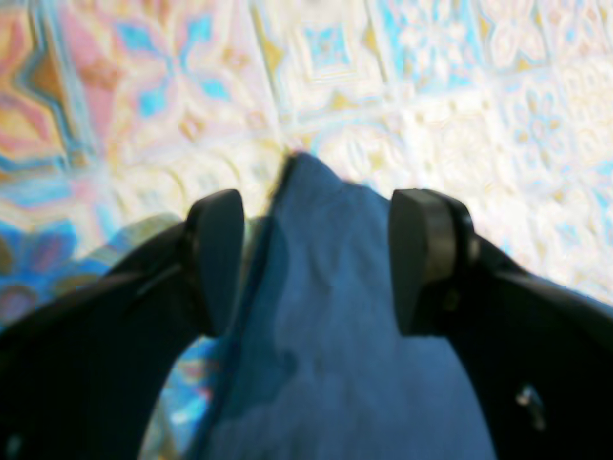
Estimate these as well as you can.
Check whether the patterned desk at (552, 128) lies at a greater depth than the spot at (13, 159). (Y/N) Y
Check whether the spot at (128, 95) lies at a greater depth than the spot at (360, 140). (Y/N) N
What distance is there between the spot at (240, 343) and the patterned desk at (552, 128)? 30.1 cm
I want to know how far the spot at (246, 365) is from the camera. 18.1 cm
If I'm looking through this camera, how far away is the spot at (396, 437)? 20.4 cm
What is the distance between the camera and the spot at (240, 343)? 18.2 cm
